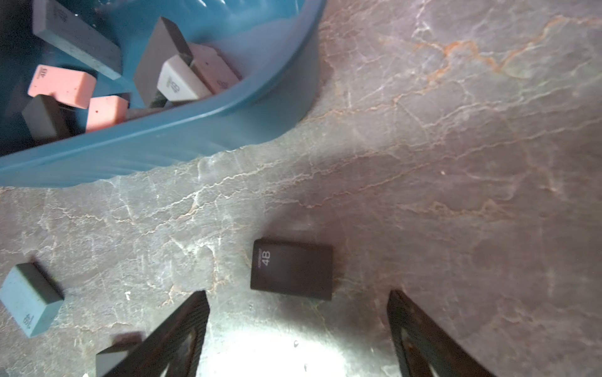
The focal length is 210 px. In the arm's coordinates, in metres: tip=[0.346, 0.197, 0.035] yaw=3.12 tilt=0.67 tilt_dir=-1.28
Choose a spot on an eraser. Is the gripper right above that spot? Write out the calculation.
Eraser: pixel (59, 28)
Spot straight below the gripper: (305, 294)
Offset right in the image ≈ -0.146 m
Offset up in the image ≈ 0.142 m
Image right, in the arm's axes = (cos(yaw), sin(yaw)) = (cos(3.12), sin(3.12)) = (-1.000, 0.022)
Image up, in the arm's axes = (-sin(yaw), cos(yaw)) = (-0.022, -1.000)
Move = offset right × image right + offset up × image up = -0.146 × (-1.000, 0.022) + 0.142 × (-0.022, -1.000) = (0.143, -0.145) m
Goal = tip + move = (0.346, 0.197) + (0.143, -0.145) = (0.489, 0.052) m
Distance to move = √(0.143² + (-0.145)²) = 0.204 m
Lined up (within 0.02 m)? 0.204 ≥ 0.02, so no
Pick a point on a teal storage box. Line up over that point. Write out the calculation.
Teal storage box: pixel (262, 34)
Spot straight below the gripper: (305, 294)
Offset right in the image ≈ -0.030 m
Offset up in the image ≈ 0.149 m
Image right, in the arm's axes = (cos(yaw), sin(yaw)) = (cos(3.12), sin(3.12)) = (-1.000, 0.022)
Image up, in the arm's axes = (-sin(yaw), cos(yaw)) = (-0.022, -1.000)
Move = offset right × image right + offset up × image up = -0.030 × (-1.000, 0.022) + 0.149 × (-0.022, -1.000) = (0.027, -0.150) m
Goal = tip + move = (0.346, 0.197) + (0.027, -0.150) = (0.373, 0.047) m
Distance to move = √(0.027² + (-0.150)²) = 0.152 m
Already lined up (within 0.02 m)? 0.152 ≥ 0.02, so no
